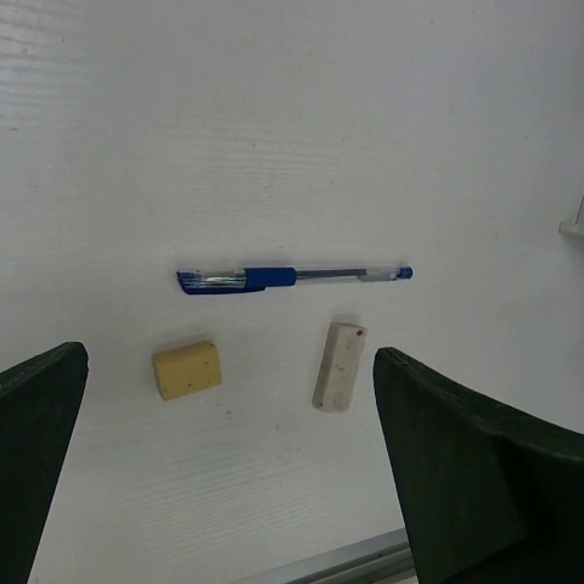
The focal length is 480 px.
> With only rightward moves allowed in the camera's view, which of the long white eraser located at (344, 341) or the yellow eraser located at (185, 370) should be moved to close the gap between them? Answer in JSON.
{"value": "the yellow eraser"}
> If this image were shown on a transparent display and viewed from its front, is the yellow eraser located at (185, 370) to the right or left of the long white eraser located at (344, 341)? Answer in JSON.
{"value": "left"}
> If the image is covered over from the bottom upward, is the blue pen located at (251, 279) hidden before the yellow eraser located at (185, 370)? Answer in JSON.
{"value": "no"}
